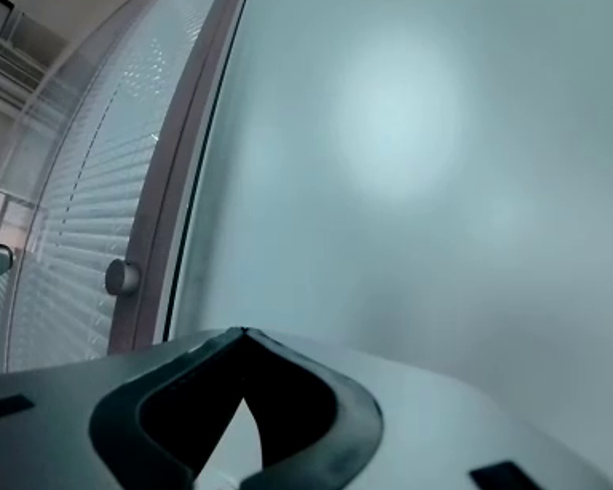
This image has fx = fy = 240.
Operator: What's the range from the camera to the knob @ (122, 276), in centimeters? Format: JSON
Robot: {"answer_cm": 15.5}
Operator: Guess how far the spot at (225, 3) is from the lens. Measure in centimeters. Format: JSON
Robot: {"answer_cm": 23.6}
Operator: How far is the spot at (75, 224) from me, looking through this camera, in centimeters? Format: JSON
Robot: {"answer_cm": 24.2}
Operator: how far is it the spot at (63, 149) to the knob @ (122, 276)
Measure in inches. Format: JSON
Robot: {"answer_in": 17.7}
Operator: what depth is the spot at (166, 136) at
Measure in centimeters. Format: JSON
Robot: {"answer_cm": 19.2}
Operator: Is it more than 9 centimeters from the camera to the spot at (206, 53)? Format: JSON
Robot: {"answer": true}
